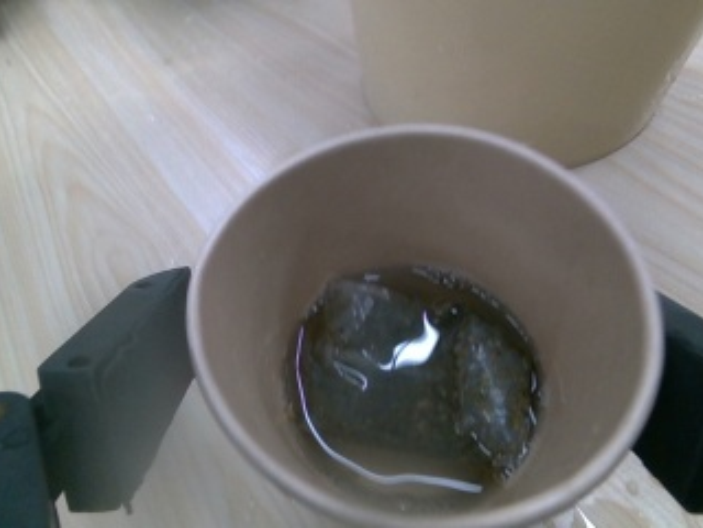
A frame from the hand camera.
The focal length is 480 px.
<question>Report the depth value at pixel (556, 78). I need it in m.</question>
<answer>0.157 metres</answer>
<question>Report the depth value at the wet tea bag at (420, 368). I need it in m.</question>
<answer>0.108 metres</answer>
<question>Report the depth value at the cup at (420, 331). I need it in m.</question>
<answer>0.100 metres</answer>
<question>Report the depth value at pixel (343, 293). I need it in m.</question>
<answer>0.102 metres</answer>
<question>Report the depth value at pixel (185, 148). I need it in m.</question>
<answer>0.228 metres</answer>
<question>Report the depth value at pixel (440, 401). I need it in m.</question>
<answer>0.110 metres</answer>
